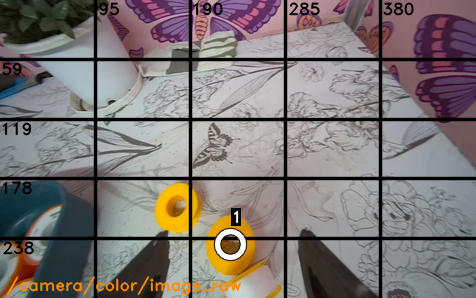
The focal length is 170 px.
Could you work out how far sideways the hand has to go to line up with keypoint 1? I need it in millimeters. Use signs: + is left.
+6
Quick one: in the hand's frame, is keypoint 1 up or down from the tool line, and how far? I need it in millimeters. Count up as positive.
-117
